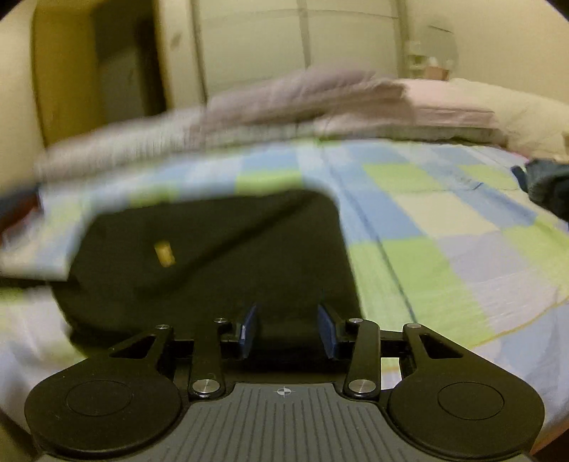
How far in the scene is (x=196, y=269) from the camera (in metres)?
0.209

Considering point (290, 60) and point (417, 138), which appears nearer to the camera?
point (417, 138)

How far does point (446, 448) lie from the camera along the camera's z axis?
33 millimetres

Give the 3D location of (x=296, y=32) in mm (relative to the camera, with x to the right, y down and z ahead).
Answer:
(93, -1692, 1596)

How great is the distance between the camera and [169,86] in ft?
5.625

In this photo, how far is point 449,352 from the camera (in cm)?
6.7

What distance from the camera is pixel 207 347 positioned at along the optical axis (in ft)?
0.250

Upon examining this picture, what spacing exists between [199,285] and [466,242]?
33.0 cm

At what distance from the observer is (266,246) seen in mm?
235

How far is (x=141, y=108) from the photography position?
8.001ft

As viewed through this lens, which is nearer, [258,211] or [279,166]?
[258,211]

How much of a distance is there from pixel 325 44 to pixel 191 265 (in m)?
2.210

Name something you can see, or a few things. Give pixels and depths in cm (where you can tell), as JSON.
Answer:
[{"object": "snap", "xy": [164, 253], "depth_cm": 22.0}, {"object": "blue garment", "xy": [548, 188]}, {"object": "black trousers", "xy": [221, 256], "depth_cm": 22.2}, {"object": "quilt", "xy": [117, 149], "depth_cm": 77.1}]

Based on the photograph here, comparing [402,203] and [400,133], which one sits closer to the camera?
[402,203]

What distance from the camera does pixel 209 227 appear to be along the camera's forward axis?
25.0 centimetres

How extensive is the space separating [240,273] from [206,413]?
162 millimetres

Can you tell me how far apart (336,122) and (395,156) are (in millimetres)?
244

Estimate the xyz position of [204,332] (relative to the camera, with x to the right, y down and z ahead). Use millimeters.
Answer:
(-27, 30, 86)
